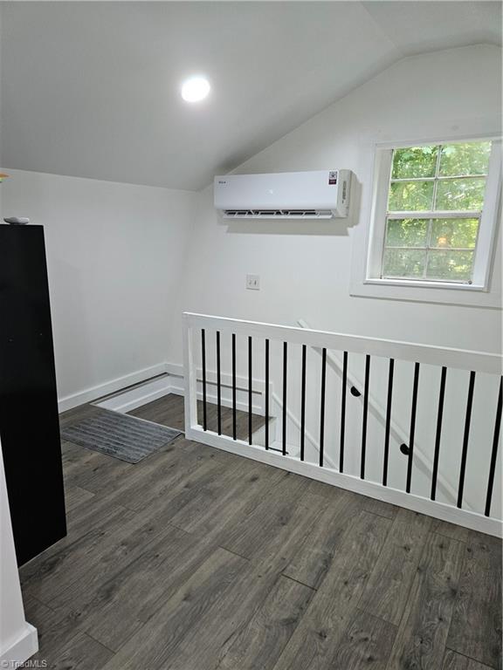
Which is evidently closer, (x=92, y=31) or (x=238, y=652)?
(x=238, y=652)

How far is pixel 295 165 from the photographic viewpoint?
330 centimetres

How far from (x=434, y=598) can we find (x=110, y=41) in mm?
2554

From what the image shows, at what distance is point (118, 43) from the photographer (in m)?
1.91

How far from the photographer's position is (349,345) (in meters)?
2.33

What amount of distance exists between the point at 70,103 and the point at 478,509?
351 centimetres

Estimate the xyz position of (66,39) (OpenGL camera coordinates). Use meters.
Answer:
(-0.72, 1.15, -1.79)

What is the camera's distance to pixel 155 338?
4008 millimetres

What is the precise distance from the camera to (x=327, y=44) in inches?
93.4

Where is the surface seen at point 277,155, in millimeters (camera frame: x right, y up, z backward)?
(188, 1310, -3357)

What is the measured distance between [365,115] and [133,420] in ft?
8.55

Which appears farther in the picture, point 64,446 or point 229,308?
point 229,308

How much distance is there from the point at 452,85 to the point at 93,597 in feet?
10.6

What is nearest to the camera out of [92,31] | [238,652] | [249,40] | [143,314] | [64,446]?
[238,652]

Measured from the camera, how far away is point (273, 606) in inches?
67.4

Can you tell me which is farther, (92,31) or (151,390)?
(151,390)

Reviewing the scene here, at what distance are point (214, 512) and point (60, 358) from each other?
1629 mm

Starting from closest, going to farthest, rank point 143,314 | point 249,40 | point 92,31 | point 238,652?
1. point 238,652
2. point 92,31
3. point 249,40
4. point 143,314

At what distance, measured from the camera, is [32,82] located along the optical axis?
6.33 feet

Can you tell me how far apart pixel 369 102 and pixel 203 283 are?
1827mm

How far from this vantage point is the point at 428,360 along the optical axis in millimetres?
2125

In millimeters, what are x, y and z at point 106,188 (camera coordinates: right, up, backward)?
(-946, 963, -3010)

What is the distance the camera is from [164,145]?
2820mm
